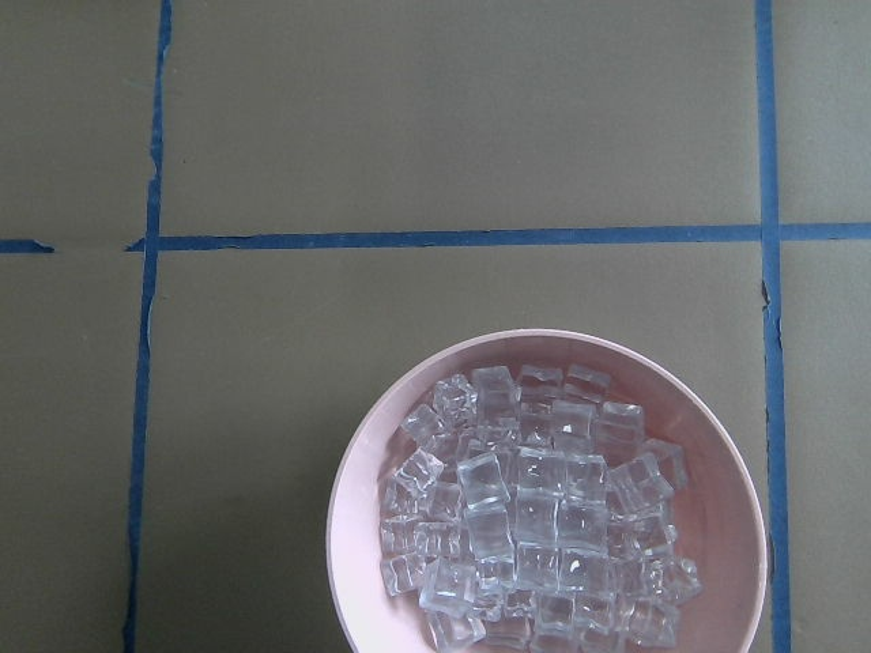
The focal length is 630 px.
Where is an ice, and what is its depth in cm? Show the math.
Position in the image: (479, 472)
Endpoints: (474, 457), (488, 502)
Size in the image = sqrt((488 - 474)^2 + (502 - 457)^2) = 47 px
Real size ≈ 2.5 cm
Depth = focal length * real size / size in the image = 630 * 2.5 / 47 = 33.5 cm
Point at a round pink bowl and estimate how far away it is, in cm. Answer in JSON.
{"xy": [717, 516], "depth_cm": 31.4}
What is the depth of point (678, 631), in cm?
32.2
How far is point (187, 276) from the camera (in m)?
0.432
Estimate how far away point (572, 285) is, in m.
0.397
